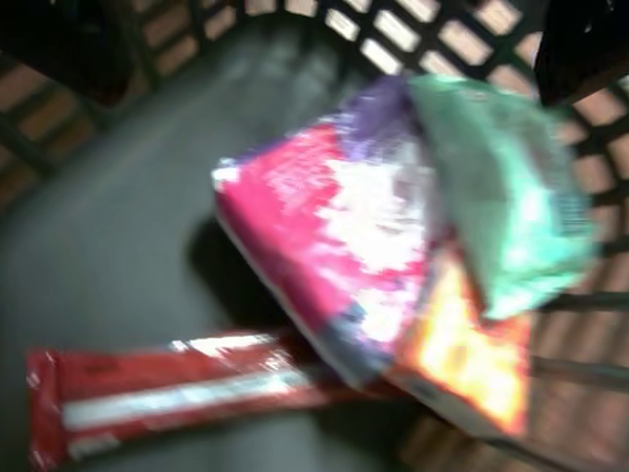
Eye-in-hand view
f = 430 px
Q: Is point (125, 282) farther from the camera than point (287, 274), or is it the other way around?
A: point (125, 282)
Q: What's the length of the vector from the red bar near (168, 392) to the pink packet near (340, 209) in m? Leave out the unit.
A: 0.120
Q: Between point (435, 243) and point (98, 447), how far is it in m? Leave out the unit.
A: 0.185
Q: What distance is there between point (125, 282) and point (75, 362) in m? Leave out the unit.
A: 0.045
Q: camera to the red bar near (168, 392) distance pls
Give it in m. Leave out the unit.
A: 0.207
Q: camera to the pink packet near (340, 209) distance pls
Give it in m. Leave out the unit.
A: 0.195
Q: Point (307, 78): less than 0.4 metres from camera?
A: Yes.
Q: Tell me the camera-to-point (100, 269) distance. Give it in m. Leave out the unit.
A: 0.228
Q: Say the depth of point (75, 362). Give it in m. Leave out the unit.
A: 0.202
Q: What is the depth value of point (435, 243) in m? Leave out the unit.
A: 0.199
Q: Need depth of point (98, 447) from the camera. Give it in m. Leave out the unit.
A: 0.203
